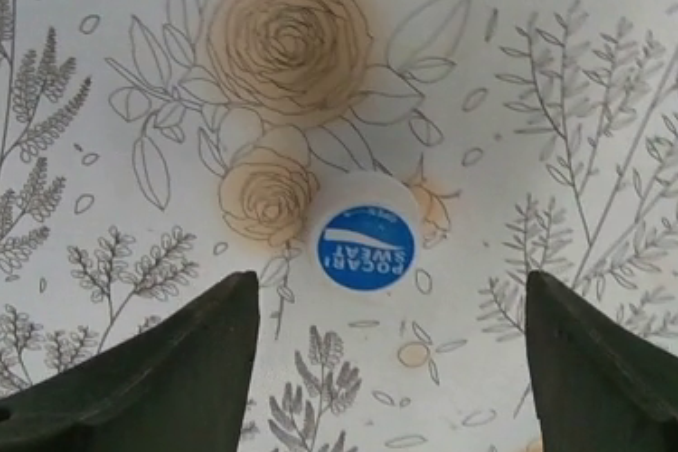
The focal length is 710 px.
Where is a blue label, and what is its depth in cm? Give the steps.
Pixel: (367, 243)
Edge pixels: (317, 248), (413, 248)
Span in pixels = 413 - 317 = 96 px
True span ≈ 2.4 cm
Distance from the camera = focal length × true span / span in pixels = 710 × 2.4 / 96 = 17.8 cm
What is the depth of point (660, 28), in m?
0.173
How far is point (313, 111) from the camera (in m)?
0.178
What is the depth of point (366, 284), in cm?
18.4
